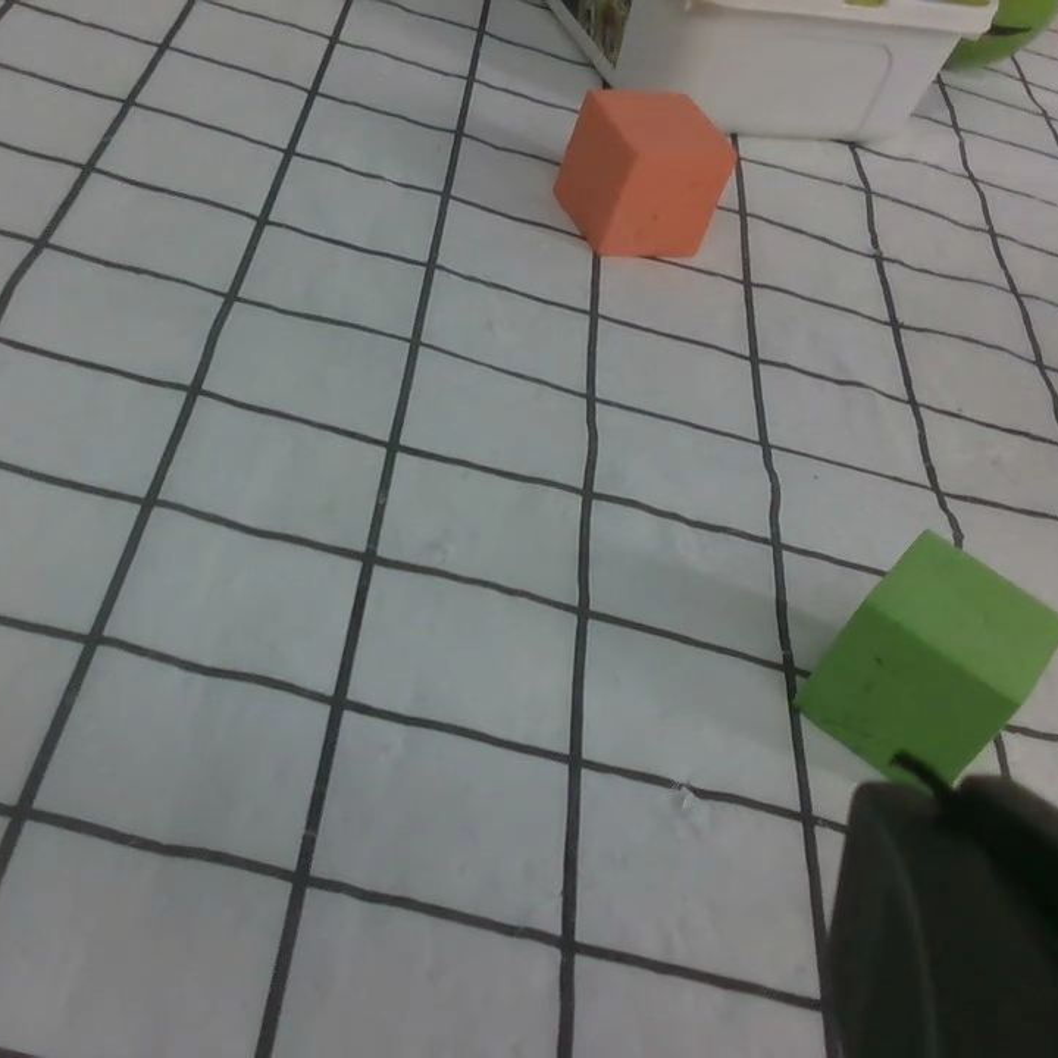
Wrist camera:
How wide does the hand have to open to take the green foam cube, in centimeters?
about 3.6 centimetres
